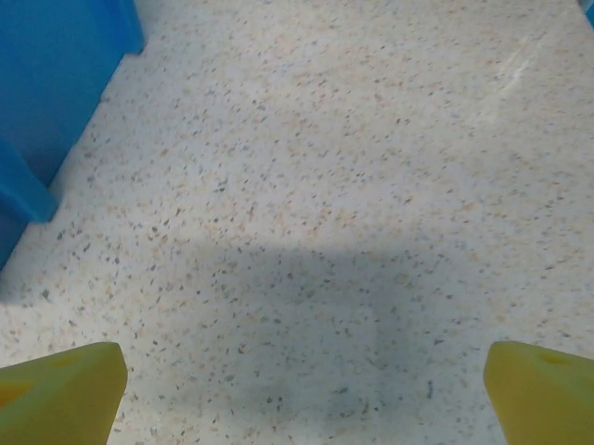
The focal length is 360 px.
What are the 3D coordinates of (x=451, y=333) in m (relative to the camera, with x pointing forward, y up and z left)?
(0.187, -0.056, -0.079)

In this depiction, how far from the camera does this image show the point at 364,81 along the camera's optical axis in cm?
26.6

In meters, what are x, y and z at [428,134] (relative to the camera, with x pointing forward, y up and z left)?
(0.249, 0.063, -0.089)

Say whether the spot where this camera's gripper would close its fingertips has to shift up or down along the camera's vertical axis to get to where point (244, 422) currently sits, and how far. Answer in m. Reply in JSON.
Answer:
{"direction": "down", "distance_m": 0.052}

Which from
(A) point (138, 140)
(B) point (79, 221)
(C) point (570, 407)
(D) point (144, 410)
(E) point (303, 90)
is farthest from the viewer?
(E) point (303, 90)

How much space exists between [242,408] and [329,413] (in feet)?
0.129

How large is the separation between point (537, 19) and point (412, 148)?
215 millimetres

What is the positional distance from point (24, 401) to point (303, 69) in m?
0.254

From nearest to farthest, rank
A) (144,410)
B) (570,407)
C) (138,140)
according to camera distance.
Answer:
1. (570,407)
2. (144,410)
3. (138,140)

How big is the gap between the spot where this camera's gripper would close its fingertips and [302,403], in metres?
0.086

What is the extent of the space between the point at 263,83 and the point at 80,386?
0.224m

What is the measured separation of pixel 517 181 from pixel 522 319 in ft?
0.309

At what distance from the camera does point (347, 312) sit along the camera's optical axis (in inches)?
7.35

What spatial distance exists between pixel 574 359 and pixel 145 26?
1.032ft

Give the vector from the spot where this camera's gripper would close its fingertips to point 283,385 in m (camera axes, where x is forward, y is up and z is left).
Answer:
(0.075, -0.039, 0.008)

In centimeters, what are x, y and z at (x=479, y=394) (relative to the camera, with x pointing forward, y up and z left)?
(17.5, -8.2, -8.8)

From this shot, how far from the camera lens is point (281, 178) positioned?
220 mm

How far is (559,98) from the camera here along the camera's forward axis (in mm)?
281

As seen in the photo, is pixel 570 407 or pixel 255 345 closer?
pixel 570 407

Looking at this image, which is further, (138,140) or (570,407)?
(138,140)

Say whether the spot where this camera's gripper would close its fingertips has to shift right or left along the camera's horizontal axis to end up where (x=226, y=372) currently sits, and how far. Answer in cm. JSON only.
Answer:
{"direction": "left", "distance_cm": 3.5}

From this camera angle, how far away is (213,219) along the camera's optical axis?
0.666 ft

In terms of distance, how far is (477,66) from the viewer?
288mm

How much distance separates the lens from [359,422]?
0.164 meters

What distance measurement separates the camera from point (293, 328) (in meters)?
0.180

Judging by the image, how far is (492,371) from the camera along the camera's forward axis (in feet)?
0.296

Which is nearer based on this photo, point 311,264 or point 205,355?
point 205,355
